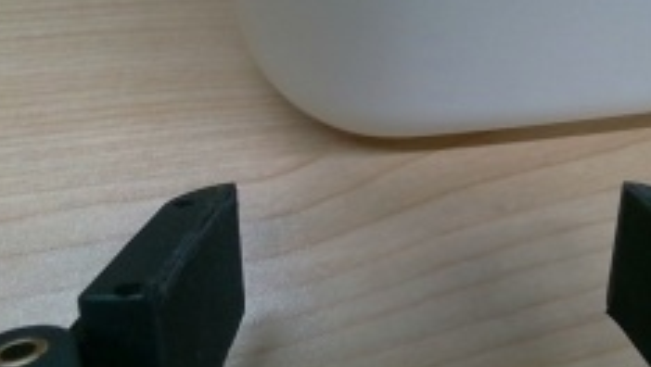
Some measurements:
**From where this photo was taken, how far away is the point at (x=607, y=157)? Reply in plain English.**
Roughly 5.3 in.

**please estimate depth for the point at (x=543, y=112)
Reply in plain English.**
Around 4.8 in.

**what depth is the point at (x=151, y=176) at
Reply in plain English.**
The point at (x=151, y=176) sits about 5.2 in away.

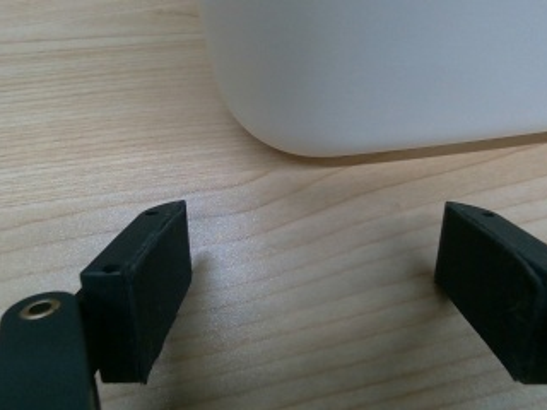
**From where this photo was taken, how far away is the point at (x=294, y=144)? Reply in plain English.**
Roughly 4.3 in.

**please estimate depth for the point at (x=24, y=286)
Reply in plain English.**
Around 4.0 in.

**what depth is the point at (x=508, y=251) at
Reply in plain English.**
The point at (x=508, y=251) sits about 2.6 in away.

